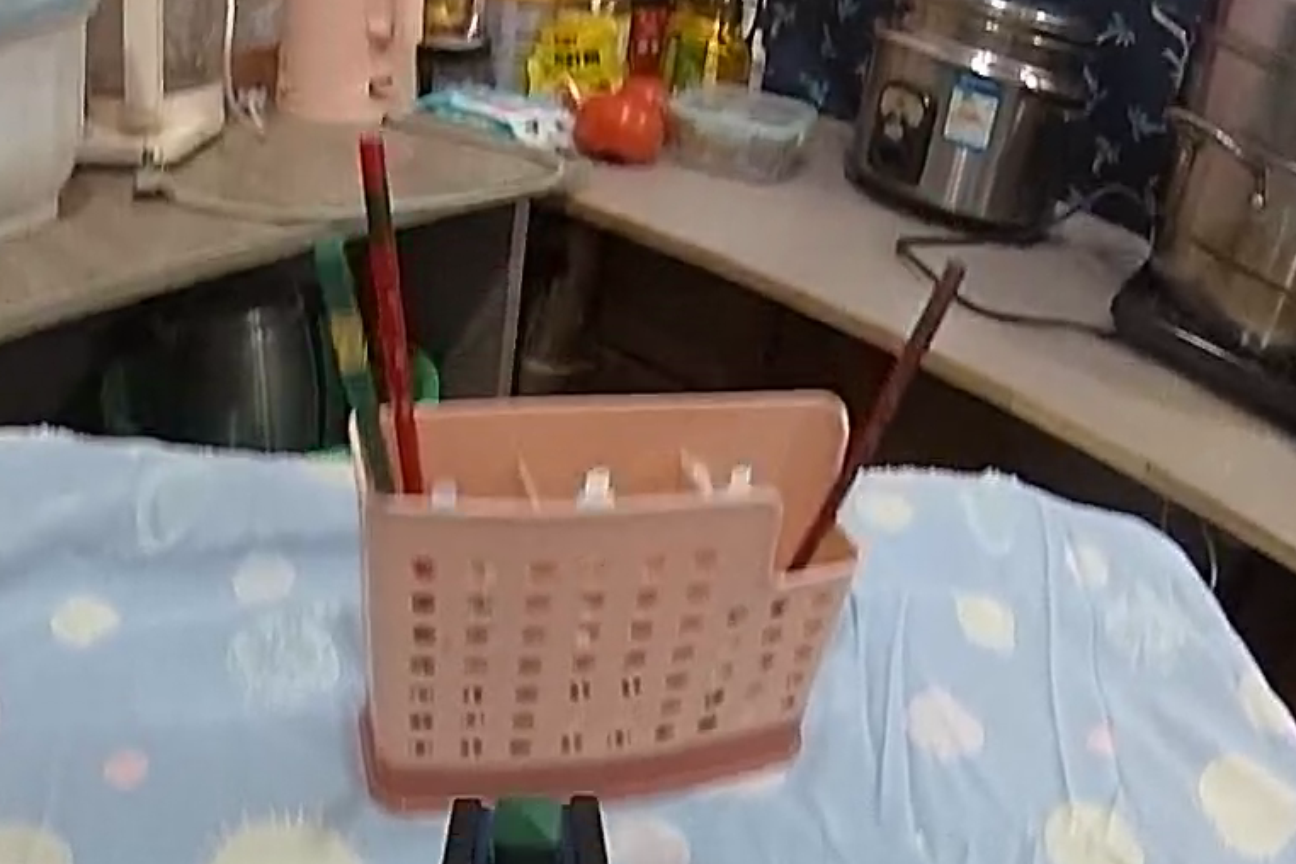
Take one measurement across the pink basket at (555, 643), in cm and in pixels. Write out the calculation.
True size ≈ 15.7 cm
Edges: (602, 398), (613, 795)
Size in the image = √((613 - 602)² + (795 - 398)²) = 397 px
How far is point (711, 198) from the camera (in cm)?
98.8
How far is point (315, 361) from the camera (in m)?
0.983
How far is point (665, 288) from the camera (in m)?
1.053
